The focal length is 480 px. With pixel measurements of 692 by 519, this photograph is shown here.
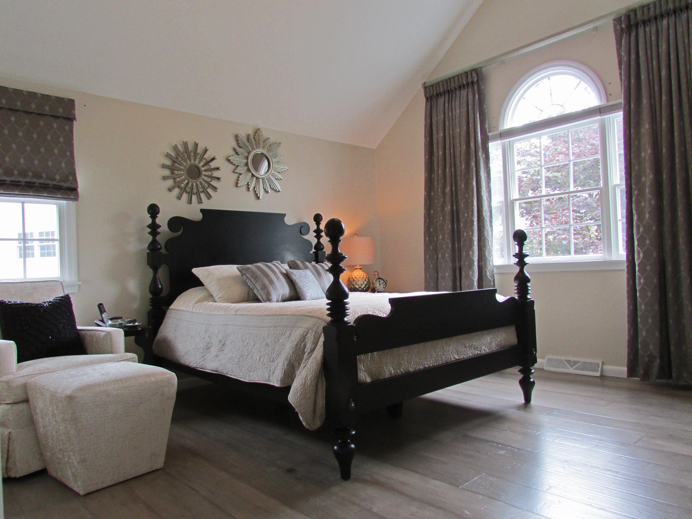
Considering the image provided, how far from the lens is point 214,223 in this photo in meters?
4.01

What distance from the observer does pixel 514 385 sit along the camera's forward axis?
11.9 feet

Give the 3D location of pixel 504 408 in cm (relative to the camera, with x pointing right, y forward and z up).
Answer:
(99, 302, -93)

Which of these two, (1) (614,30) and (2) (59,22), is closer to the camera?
(2) (59,22)

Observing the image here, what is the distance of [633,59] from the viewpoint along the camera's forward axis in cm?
352

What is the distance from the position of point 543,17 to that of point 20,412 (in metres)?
4.59

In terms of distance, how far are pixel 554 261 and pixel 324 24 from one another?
9.01 feet

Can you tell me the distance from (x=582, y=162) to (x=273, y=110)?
8.92 feet

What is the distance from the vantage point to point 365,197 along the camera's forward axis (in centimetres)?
543

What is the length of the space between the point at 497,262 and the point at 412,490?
9.67 ft

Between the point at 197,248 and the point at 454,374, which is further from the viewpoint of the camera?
the point at 197,248

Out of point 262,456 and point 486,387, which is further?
point 486,387

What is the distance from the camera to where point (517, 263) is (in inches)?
121

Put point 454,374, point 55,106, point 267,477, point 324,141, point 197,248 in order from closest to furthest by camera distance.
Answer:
point 267,477
point 454,374
point 55,106
point 197,248
point 324,141

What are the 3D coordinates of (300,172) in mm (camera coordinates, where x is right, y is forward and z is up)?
(-453, 4820, 869)

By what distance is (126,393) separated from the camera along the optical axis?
2141 mm

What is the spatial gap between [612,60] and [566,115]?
0.50 m

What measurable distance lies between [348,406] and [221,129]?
2999 millimetres

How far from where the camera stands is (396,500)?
73.2 inches

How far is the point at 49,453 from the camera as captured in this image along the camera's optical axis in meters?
2.18

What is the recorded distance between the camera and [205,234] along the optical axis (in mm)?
3947

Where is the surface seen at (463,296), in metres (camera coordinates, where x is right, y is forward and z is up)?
(0.65, 2.67, -0.20)

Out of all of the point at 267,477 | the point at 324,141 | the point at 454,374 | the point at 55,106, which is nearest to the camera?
the point at 267,477
